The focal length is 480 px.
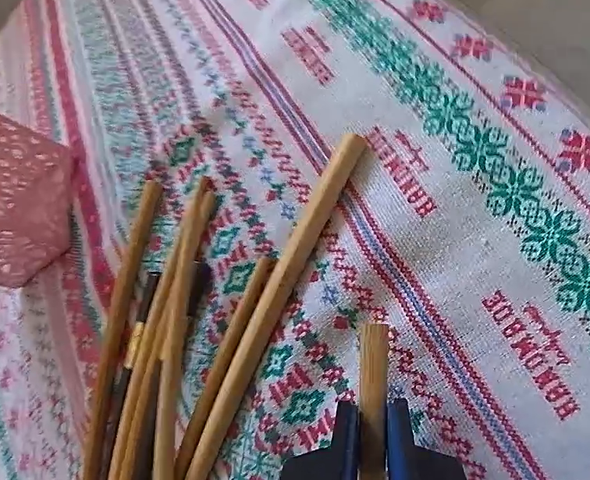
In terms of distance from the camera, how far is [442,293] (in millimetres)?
122

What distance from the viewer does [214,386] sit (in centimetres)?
15.1

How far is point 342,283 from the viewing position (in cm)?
13.9

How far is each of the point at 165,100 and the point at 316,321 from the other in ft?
0.440

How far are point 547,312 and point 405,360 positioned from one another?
0.130ft

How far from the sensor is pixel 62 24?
33.2cm

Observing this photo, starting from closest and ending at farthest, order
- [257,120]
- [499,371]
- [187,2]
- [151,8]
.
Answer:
[499,371]
[257,120]
[187,2]
[151,8]

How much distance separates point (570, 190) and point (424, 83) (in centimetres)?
5.8

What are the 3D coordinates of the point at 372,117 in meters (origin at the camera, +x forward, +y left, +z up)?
(0.150, -0.024, 0.040)

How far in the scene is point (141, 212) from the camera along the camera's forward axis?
19.1 cm

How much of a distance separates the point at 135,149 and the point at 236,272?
94 millimetres

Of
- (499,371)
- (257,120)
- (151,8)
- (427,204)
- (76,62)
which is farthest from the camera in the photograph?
(76,62)

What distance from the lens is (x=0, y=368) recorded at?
9.66 inches

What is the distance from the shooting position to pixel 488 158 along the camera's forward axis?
0.413 feet

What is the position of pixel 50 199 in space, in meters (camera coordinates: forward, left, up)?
(0.221, 0.124, 0.023)

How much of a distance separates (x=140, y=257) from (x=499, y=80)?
0.147 m

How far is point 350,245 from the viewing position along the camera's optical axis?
14.1 cm

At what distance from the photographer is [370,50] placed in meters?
0.158

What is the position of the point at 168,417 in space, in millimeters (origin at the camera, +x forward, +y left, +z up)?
(157, 46, -60)

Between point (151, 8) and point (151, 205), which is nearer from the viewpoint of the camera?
point (151, 205)

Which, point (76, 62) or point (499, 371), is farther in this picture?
point (76, 62)
